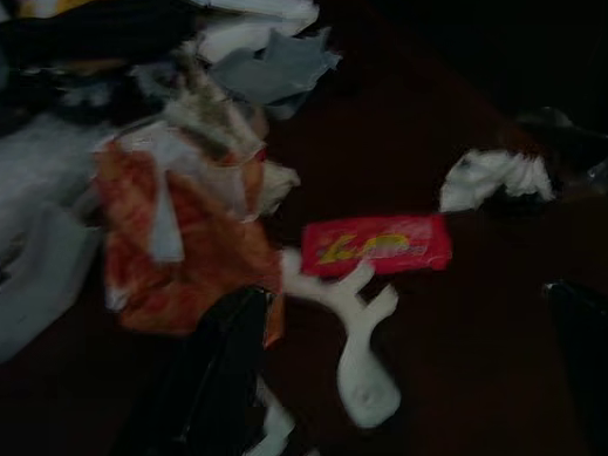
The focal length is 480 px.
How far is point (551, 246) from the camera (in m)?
0.246
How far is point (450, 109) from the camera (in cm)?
32.9
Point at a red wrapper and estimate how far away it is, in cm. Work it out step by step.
Position in the image: (397, 244)
Opposite edges: (302, 249), (449, 242)
Apparent size = √((449 - 302)² + (249 - 242)²) = 147 px
Physical size ≈ 7.9 cm
Depth = focal length · physical size / apparent size = 480 · 7.9 / 147 = 25.8 cm
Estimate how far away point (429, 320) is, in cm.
22.8
